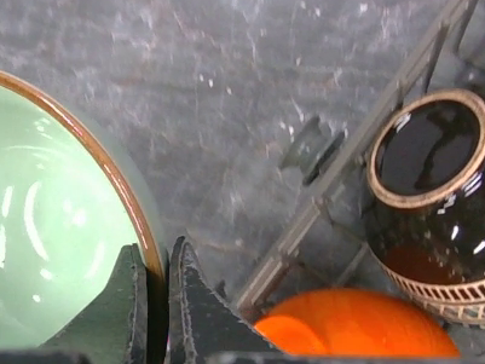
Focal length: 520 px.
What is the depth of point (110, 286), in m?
0.11
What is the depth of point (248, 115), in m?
0.33
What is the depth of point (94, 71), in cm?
36.6
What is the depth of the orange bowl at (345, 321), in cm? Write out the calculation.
True size ≈ 7.7 cm
Edge pixels: (260, 320), (438, 324)
Apparent size = sqrt((438 - 260)^2 + (324 - 320)^2) = 178 px
Depth = focal length * true size / apparent size = 520 * 7.7 / 178 = 22.5 cm
